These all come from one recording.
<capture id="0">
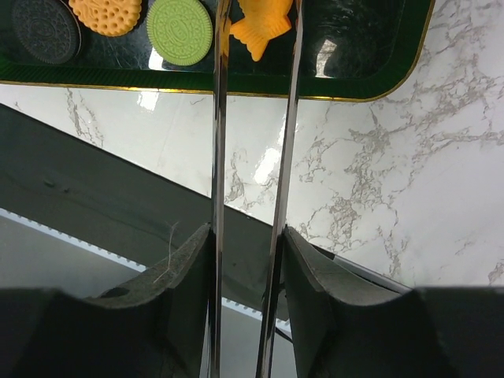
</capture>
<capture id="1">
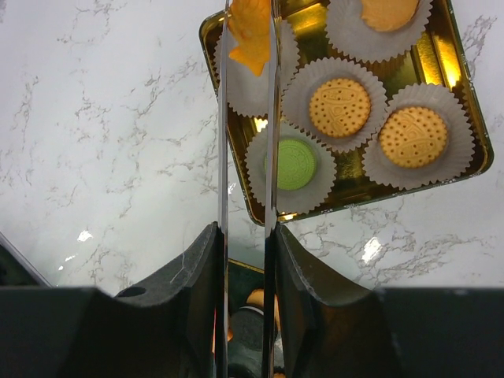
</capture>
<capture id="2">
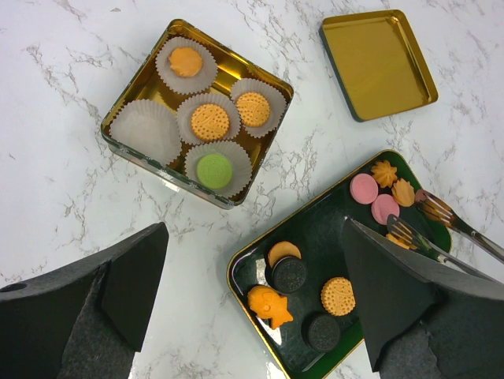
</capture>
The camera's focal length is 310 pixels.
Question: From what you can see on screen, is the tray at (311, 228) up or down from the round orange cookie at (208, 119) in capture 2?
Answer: Down

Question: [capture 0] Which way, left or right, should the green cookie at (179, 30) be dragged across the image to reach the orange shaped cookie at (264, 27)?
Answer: Right

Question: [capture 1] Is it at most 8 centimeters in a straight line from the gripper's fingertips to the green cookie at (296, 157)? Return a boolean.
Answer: False

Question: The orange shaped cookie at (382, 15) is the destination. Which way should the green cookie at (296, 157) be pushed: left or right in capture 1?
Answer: Right

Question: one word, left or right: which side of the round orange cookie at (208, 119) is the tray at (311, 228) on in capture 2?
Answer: Right

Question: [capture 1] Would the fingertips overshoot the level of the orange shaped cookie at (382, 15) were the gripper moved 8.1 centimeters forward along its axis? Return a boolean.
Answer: False

